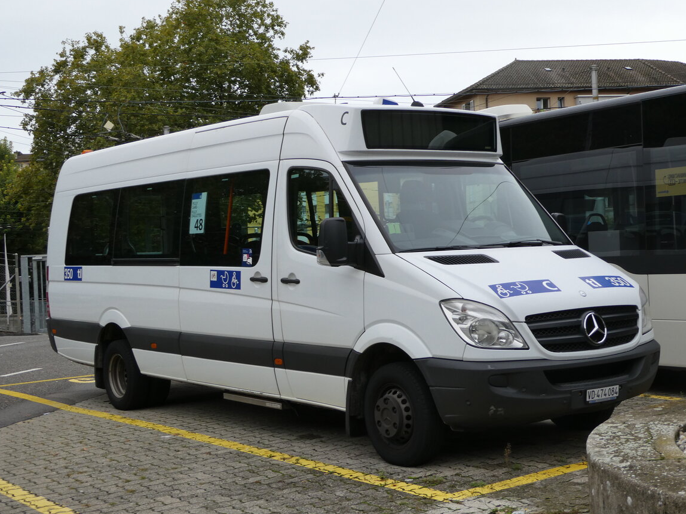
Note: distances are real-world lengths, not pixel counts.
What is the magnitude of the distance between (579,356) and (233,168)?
3520mm

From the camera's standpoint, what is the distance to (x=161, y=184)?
30.0 feet

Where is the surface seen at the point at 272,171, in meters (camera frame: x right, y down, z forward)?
(-0.58, -0.70, 7.54)

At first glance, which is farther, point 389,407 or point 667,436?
point 389,407

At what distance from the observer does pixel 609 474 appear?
3.99 metres

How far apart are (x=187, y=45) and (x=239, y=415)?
37960 mm

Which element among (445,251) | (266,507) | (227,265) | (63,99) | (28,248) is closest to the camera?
(266,507)

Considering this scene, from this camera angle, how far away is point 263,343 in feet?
24.6

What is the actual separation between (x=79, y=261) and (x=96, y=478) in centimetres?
433

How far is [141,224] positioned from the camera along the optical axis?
9.42 m

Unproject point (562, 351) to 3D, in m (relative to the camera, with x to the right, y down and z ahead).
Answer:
(1.43, 0.61, 6.00)

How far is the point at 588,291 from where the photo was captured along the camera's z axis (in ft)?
20.3

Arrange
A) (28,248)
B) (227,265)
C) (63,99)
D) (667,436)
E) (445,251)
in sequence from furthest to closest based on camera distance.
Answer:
1. (28,248)
2. (63,99)
3. (227,265)
4. (445,251)
5. (667,436)

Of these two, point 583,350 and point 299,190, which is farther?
point 299,190

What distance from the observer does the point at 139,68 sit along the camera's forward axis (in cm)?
4321

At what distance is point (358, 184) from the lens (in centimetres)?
678

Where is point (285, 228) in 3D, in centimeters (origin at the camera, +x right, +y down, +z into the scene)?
(-45, -22, 732)

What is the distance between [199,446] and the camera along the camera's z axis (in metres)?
7.55

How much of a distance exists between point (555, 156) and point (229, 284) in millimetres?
4157

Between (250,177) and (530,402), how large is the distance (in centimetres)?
319

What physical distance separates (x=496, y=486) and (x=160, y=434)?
3.59m

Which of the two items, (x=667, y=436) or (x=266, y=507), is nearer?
(x=667, y=436)

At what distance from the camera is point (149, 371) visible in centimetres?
920
